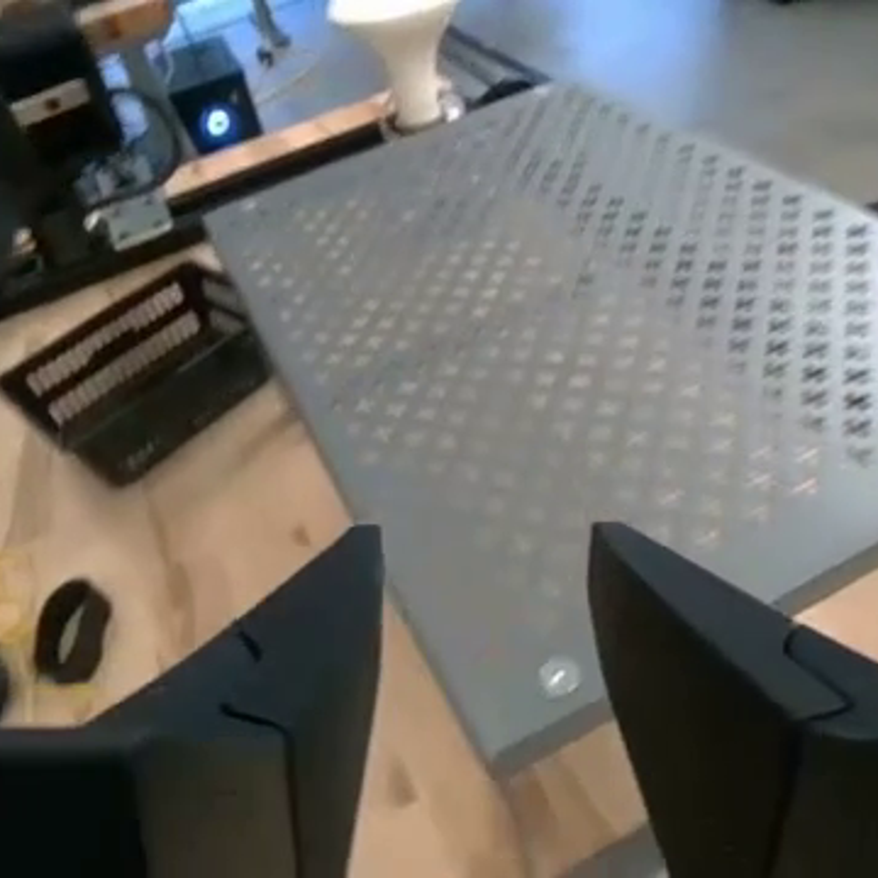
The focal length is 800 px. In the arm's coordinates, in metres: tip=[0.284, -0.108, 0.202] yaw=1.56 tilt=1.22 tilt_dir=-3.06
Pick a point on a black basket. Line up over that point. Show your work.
Black basket: pixel (196, 369)
Where the gripper would land: (572, 811)
Gap right in the image ~ -0.186 m
Gap up in the image ~ 0.300 m
Image right, in the arm's axes = (cos(yaw), sin(yaw)) = (cos(1.56), sin(1.56)) = (0.011, 1.000)
Image up, in the arm's axes = (-sin(yaw), cos(yaw)) = (-1.000, 0.011)
Move = gap right * image right + gap up * image up = -0.186 * (0.011, 1.000) + 0.300 * (-1.000, 0.011) = (-0.302, -0.183) m
New position = tip + move = (0.284, -0.108) + (-0.302, -0.183) = (-0.018, -0.291) m
Distance to move = sqrt((-0.302)**2 + (-0.183)**2) = 0.353 m
Lined up before the move (within 0.02 m)? 0.353 >= 0.02, so no
